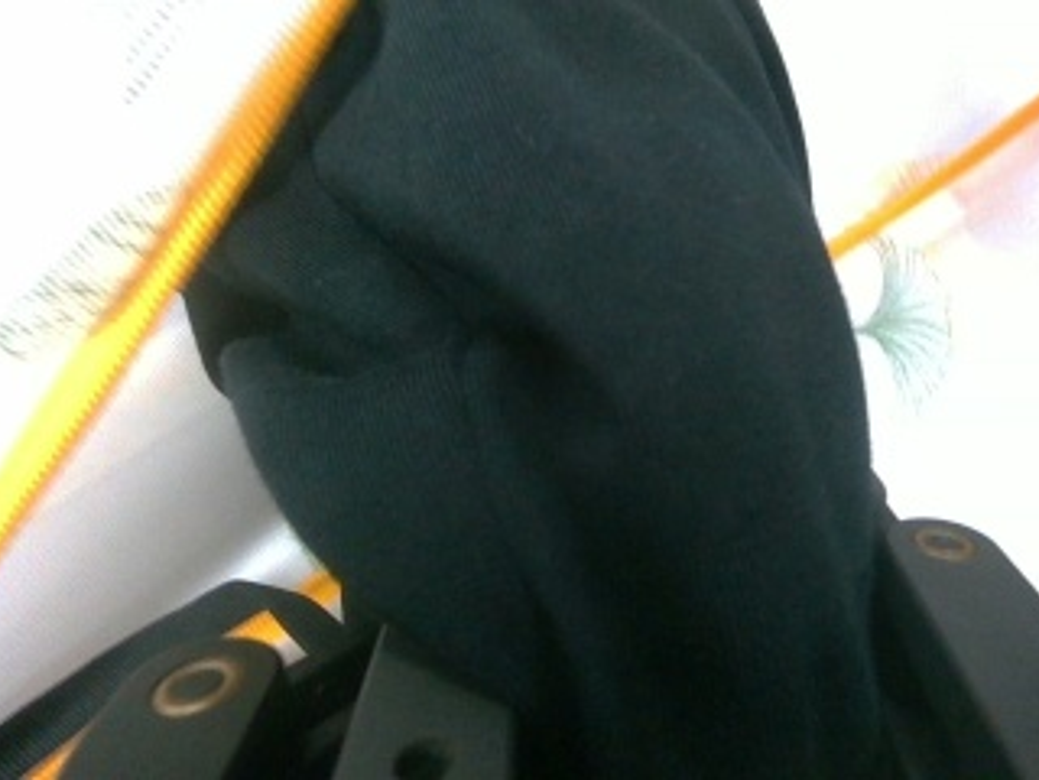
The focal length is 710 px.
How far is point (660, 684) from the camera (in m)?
0.062
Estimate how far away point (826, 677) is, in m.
0.064
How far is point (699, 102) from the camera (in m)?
0.066
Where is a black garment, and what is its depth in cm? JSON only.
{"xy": [517, 313], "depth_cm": 5.9}
